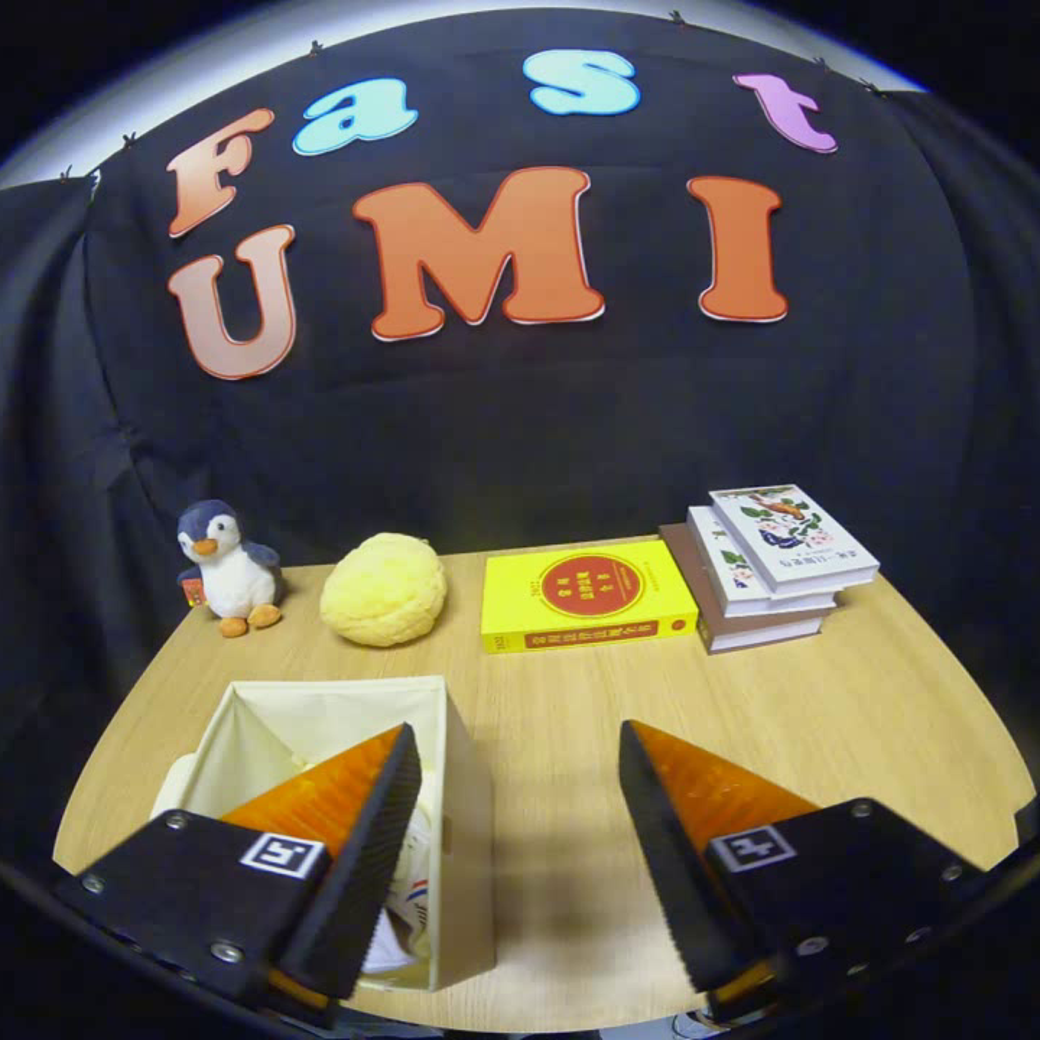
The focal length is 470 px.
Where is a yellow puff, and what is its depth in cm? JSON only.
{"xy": [384, 588], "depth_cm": 53.7}
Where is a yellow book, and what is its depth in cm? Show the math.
Pixel: (587, 594)
Edge pixels: (482, 606), (686, 585)
Span in pixels = √((686 − 482)² + (606 − 585)²) = 205 px
True span ≈ 25.4 cm
Depth = focal length × true span / span in pixels = 470 × 25.4 / 205 = 58.2 cm
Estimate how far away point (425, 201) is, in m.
0.530
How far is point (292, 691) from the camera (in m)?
0.317
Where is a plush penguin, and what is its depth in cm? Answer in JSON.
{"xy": [230, 566], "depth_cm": 60.0}
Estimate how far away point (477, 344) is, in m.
0.671
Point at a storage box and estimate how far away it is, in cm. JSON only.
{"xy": [327, 722], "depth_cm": 33.4}
